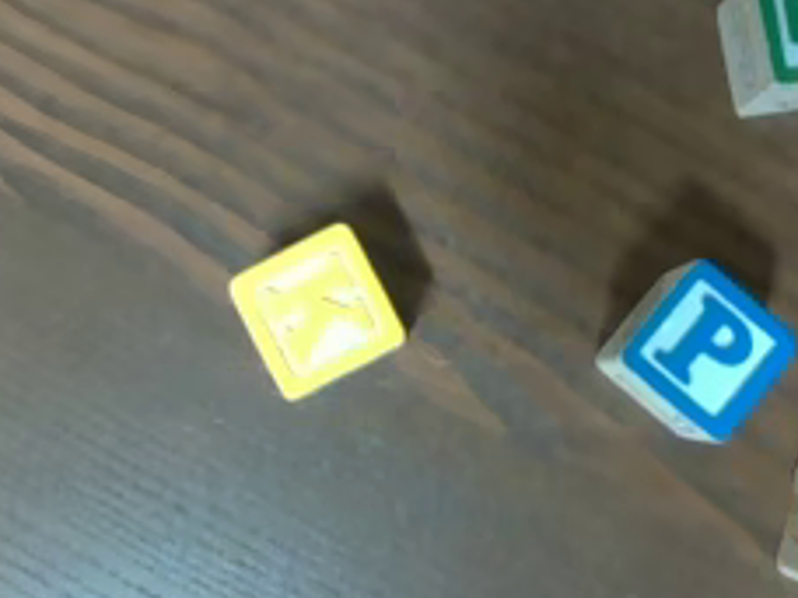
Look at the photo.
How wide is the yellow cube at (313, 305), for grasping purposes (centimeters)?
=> The yellow cube at (313, 305): about 2.9cm.
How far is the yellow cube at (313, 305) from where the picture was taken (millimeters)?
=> Approximately 251mm.
